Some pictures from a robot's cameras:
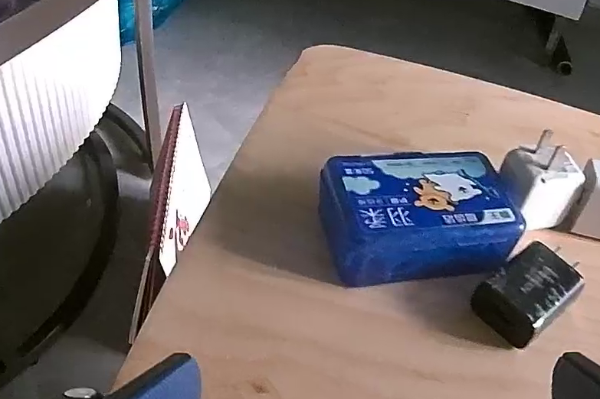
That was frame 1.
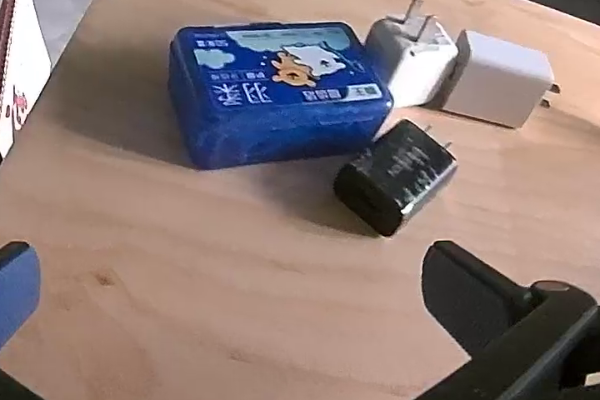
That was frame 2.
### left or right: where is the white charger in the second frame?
Right

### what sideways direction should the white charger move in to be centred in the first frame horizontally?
Left

